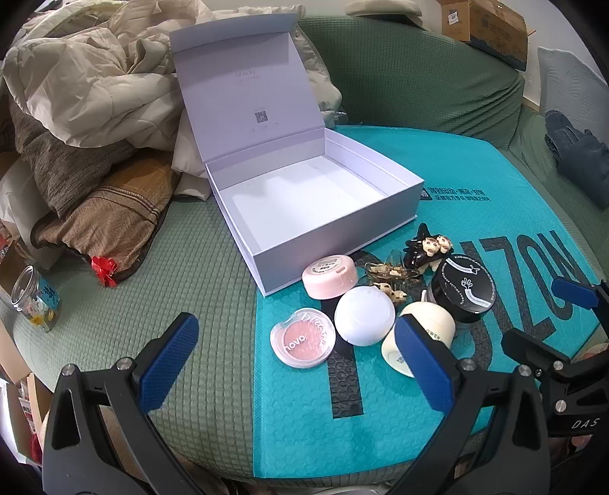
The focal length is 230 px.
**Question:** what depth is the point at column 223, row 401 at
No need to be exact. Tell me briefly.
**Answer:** It's about 6 in away.

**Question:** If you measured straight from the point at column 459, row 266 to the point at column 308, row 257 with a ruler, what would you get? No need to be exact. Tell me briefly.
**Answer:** roughly 6 in

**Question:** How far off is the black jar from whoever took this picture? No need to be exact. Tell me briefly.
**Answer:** About 6 in from the camera.

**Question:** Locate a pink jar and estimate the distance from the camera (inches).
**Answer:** column 330, row 275, 8 in

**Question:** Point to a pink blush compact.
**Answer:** column 302, row 336

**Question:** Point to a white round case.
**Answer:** column 363, row 315

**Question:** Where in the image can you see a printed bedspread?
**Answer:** This image doesn't seem to have a printed bedspread in it.

